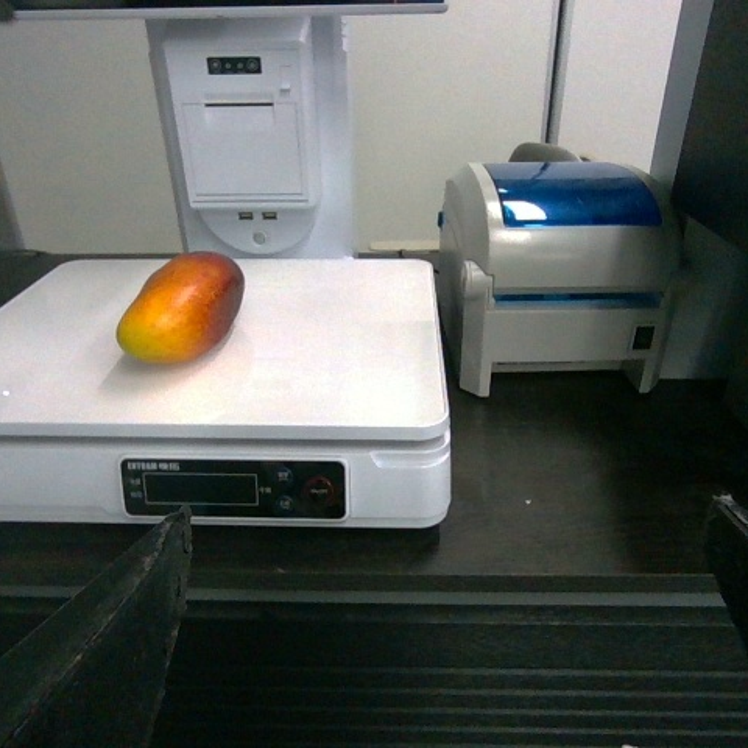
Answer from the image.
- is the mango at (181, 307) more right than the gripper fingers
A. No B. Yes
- A
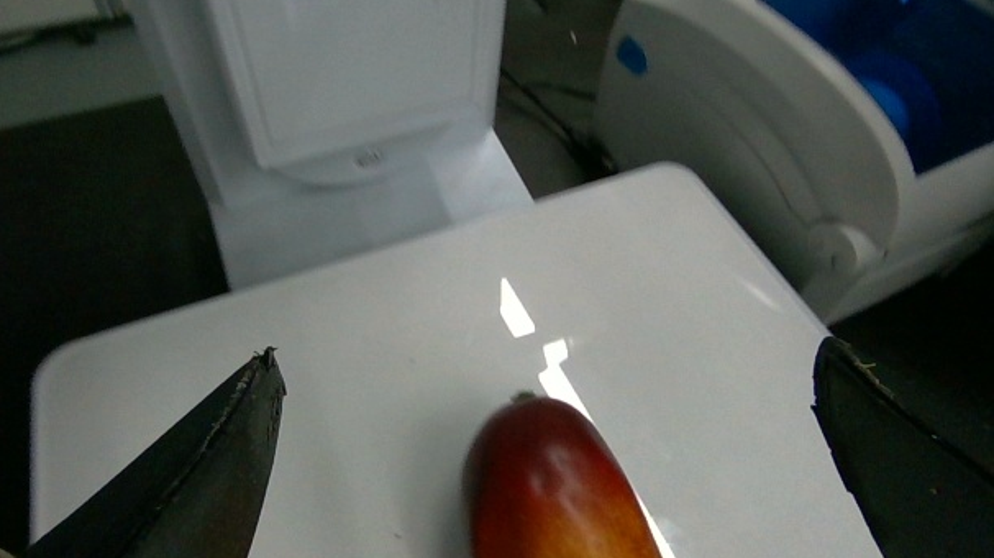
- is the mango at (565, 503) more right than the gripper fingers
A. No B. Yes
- B
